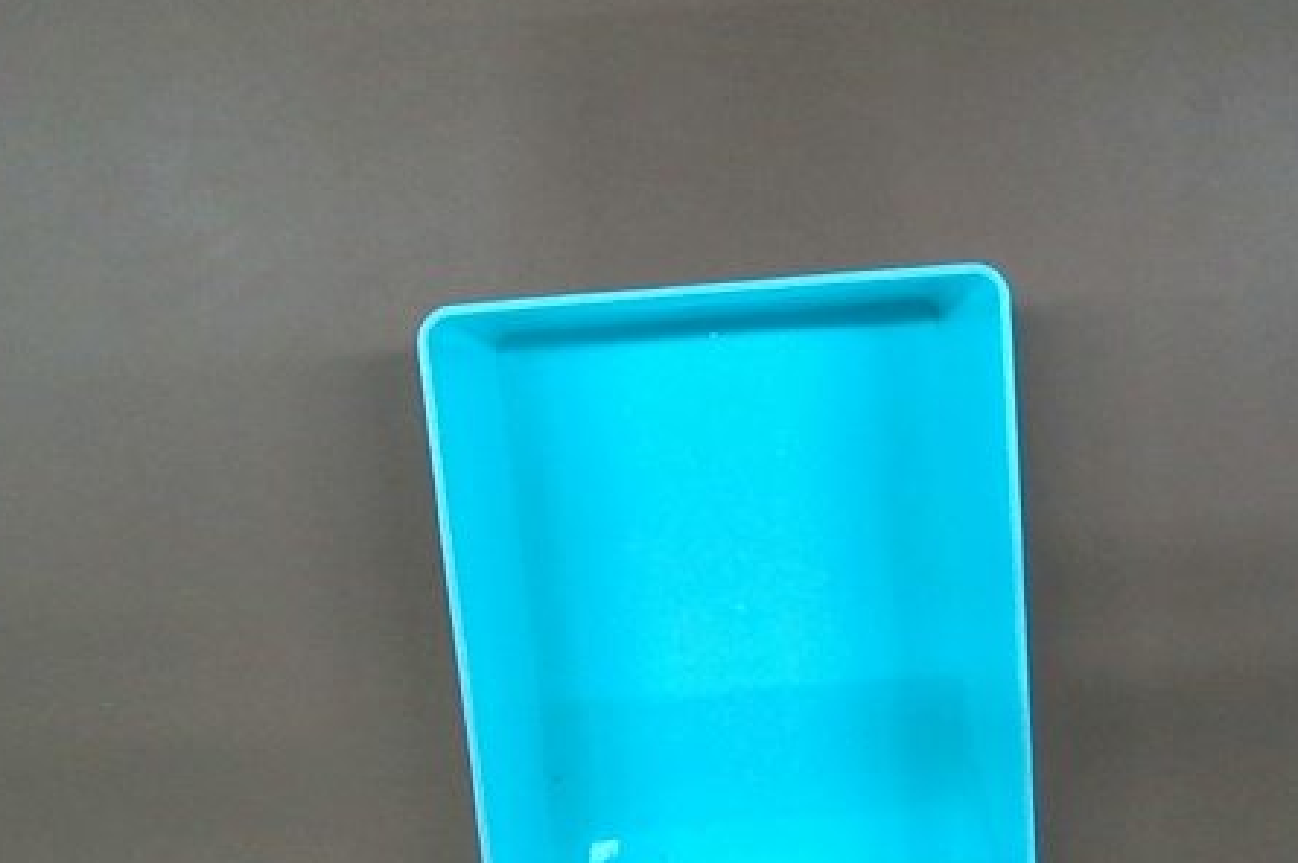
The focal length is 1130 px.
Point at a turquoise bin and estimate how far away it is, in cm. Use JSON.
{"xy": [730, 500], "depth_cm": 56.5}
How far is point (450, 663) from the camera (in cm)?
57.5
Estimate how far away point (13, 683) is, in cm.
57.2
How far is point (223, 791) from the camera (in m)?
0.582
